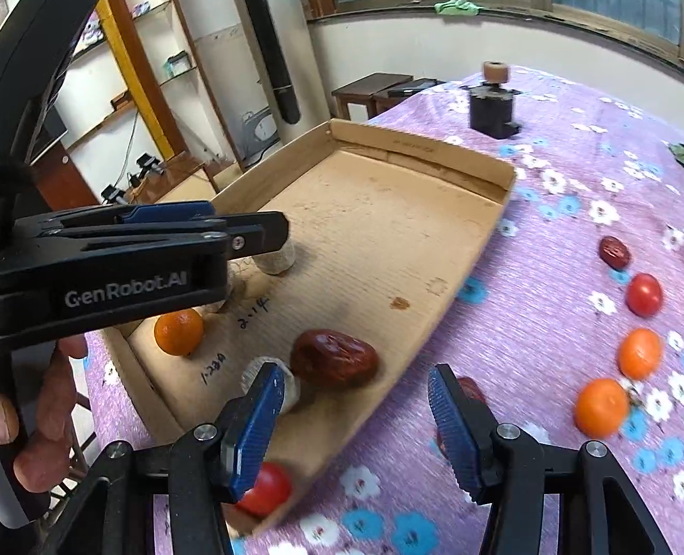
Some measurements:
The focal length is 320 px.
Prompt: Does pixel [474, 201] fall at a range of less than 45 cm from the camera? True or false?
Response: True.

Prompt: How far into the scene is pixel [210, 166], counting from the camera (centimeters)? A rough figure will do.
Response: Roughly 188 cm from the viewpoint.

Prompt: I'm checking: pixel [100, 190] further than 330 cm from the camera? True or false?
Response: False.

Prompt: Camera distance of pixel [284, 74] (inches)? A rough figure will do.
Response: That's 60 in.

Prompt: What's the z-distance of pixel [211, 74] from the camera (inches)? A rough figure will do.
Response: I'd estimate 60 in.

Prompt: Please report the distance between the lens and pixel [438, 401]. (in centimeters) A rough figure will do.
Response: Maybe 10 cm.

